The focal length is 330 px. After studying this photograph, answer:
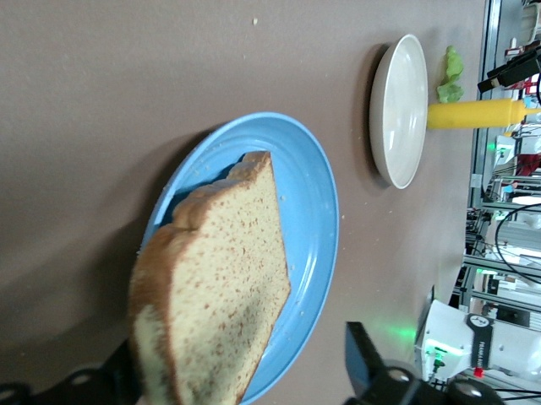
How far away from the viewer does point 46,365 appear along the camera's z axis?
5.84 inches

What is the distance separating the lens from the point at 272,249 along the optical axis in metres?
0.21

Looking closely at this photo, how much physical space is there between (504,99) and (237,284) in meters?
0.63

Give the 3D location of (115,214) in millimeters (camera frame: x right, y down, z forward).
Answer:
(-80, 4, 166)

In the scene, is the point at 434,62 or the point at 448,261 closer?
the point at 434,62

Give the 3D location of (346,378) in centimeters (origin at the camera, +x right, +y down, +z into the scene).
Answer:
(2.8, 6.7, 12.6)

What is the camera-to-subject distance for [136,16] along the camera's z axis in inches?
6.43

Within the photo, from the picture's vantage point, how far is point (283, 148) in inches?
9.84

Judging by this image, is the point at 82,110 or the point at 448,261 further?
the point at 448,261

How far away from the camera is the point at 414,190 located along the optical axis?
0.64 m

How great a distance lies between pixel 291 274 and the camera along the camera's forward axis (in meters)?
0.28

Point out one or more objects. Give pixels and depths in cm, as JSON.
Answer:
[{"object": "bread", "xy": [215, 294], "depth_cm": 15.2}]

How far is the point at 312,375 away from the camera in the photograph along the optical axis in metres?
0.37

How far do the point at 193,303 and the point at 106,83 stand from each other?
4.39 inches

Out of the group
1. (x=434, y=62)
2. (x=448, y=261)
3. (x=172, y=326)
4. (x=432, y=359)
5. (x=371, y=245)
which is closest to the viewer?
(x=172, y=326)

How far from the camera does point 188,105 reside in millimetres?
195

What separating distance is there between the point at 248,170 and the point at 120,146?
7.0 centimetres

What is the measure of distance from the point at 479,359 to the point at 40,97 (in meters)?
0.97
